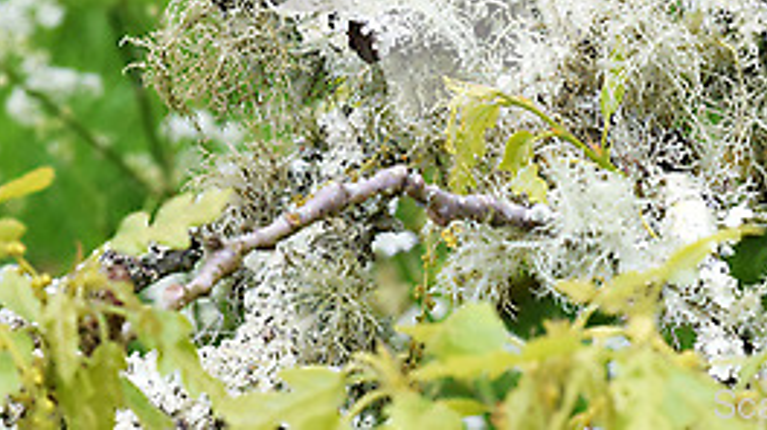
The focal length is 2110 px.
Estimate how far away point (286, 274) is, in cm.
64.4
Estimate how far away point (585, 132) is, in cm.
62.0
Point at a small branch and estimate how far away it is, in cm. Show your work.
Location: (338, 204)
Edge pixels: (169, 289), (536, 210)
Size in pixels = sqrt((536 - 169)^2 + (289 - 210)^2) = 375 px
Physical size: about 10.4 cm
Depth = focal length * physical size / size in pixels = 2110 * 10.4 / 375 = 58.5 cm
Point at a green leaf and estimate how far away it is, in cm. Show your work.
Location: (652, 277)
Edge pixels: (573, 300), (756, 230)
Size in pixels = sqrt((756 - 573)^2 + (300 - 230)^2) = 196 px
Physical size: about 4.8 cm
Depth = focal length * physical size / size in pixels = 2110 * 4.8 / 196 = 51.7 cm
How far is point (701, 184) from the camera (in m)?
0.60
